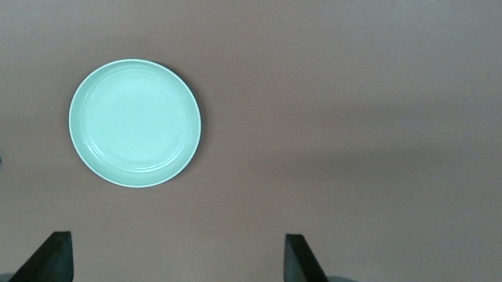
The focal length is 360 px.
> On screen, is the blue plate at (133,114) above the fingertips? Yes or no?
Yes
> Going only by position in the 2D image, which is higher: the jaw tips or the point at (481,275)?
The jaw tips
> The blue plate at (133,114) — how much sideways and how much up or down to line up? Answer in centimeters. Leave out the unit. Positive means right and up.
(-9.6, +0.8)
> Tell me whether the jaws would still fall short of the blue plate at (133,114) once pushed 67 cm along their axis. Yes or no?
No
